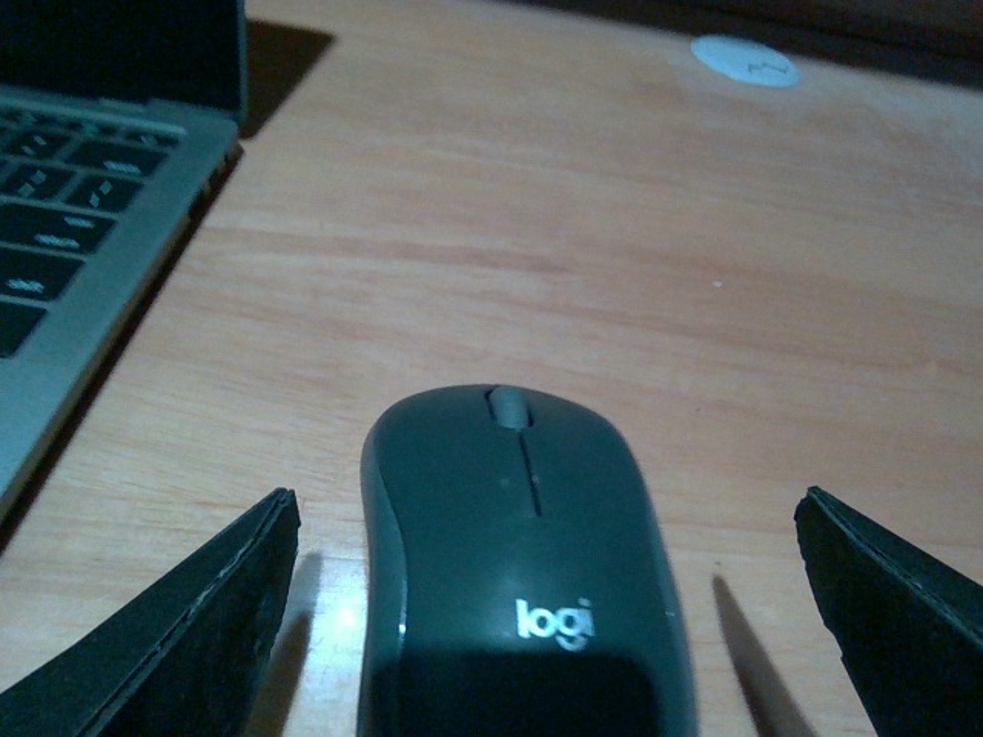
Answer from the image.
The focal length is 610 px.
**In image terms, is the laptop keyboard at pixel column 69, row 247 left of the end effector?**
Yes.

**How far do the arm's fingertips sit from the small flat white disc at pixel column 745, row 59?**
Around 38.1 centimetres.

**Relative to the gripper's current aim, how far over and up or down is the mouse at pixel column 522, row 570?**
Left by 0.3 centimetres, down by 0.4 centimetres.

